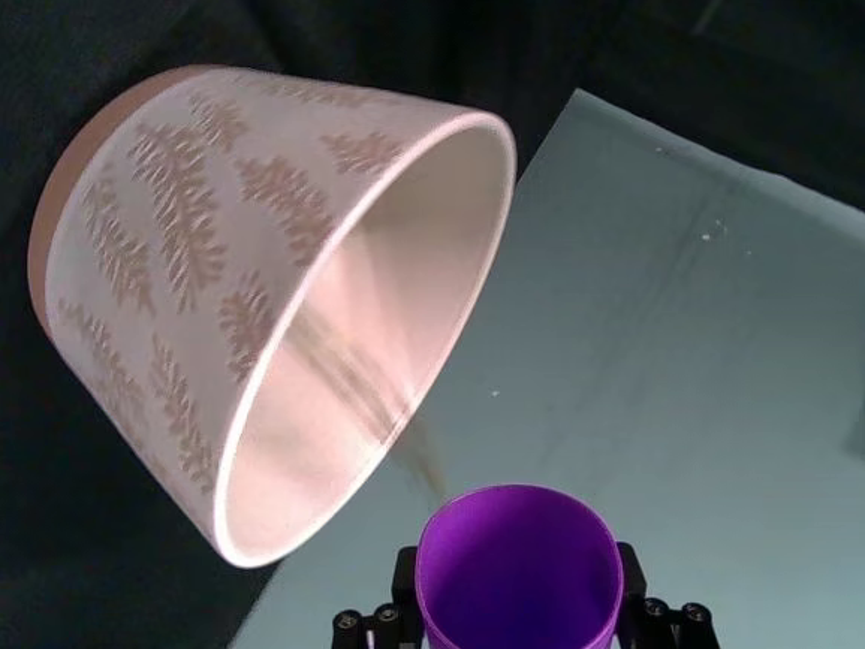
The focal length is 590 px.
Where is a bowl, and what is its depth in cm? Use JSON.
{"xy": [178, 277], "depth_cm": 11.6}
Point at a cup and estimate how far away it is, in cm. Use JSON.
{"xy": [520, 582], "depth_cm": 16.9}
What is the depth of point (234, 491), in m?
0.166
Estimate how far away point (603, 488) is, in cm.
72.1
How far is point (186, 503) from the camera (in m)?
0.131
